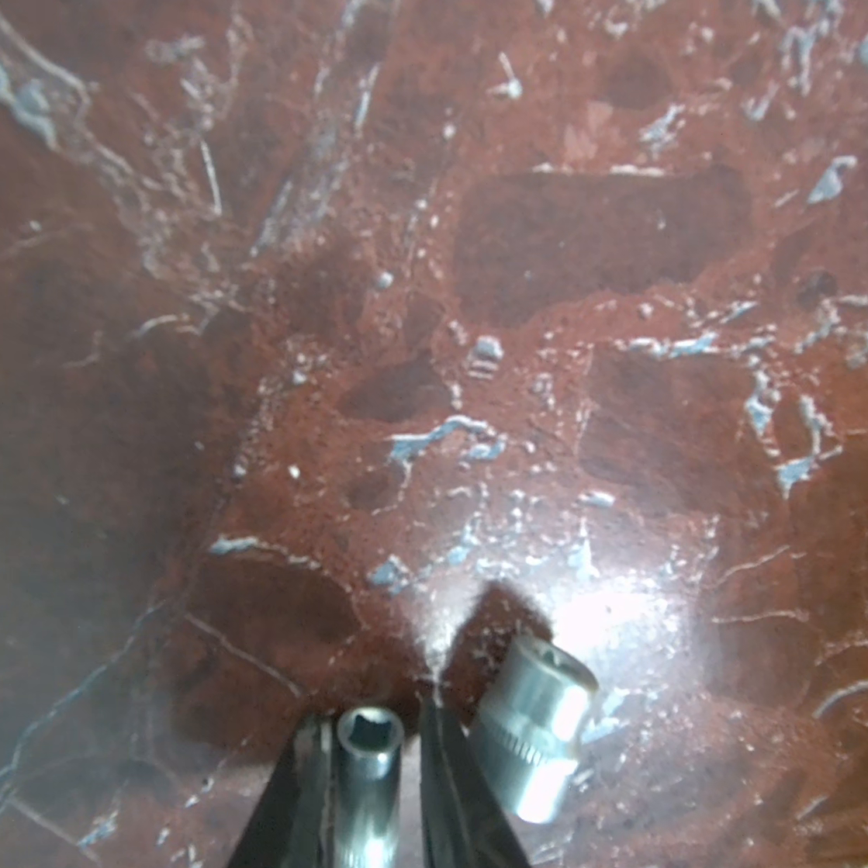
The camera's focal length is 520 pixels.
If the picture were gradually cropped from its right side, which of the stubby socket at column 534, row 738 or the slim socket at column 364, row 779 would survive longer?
the slim socket
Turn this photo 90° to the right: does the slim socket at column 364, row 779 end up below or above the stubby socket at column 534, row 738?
above
